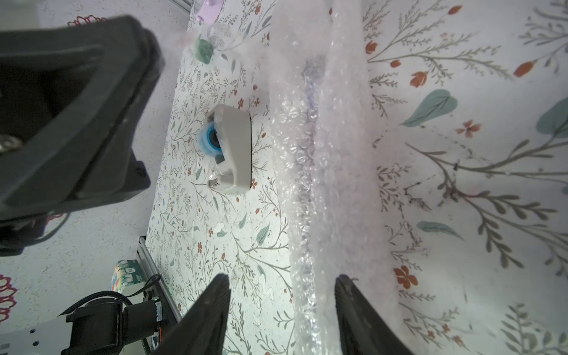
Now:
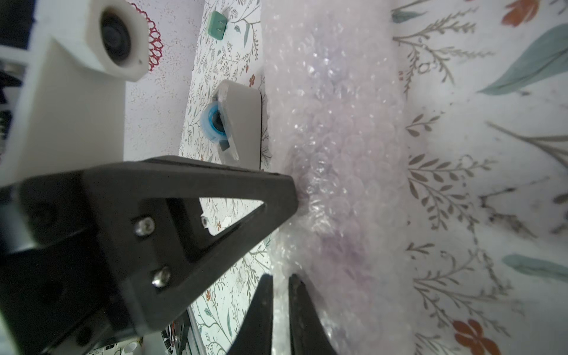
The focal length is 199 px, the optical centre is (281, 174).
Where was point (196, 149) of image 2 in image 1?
[182, 163]
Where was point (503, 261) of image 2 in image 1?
[416, 226]
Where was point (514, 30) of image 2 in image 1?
[416, 89]
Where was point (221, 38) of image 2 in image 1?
[207, 62]
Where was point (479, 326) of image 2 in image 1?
[407, 268]
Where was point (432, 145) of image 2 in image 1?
[377, 157]
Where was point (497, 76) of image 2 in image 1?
[409, 115]
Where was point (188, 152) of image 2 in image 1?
[172, 166]
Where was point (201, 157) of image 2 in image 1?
[189, 170]
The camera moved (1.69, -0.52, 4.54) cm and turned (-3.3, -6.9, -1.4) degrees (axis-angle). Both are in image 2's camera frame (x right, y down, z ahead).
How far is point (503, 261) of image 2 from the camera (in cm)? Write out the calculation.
Match in image 1: (416, 226)
Lens distortion: small
Without the rotation = (416, 226) rotated by (3.3, 6.9, 1.4) degrees = (451, 222)
Disparity in x = 451 - 503 = -52 px
Pixels from centre = 451 - 281 = 170 px
Depth = (focal length · move right - pixels from centre · move ahead) / disparity = (199 · 1.69 - 170 · 4.54) / (-52) = (336.31 - 771.8) / (-52) = -435.49 / (-52) = 8.4 cm
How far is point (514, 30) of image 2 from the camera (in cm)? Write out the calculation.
Match in image 1: (416, 89)
Lens distortion: small, but non-square pixels can throw off triangulation
Estimated depth ≈ 8.9 cm
